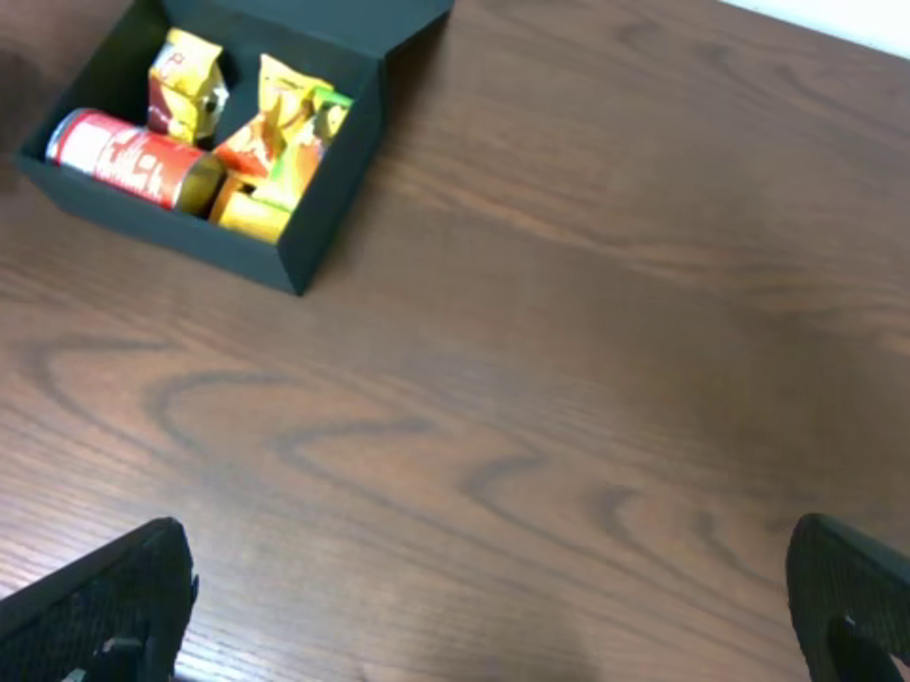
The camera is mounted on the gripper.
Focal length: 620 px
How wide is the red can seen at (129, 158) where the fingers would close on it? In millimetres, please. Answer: 45 millimetres
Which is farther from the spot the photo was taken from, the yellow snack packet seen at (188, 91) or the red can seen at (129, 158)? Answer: the yellow snack packet
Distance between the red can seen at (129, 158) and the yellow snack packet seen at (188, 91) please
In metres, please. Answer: 0.099 metres
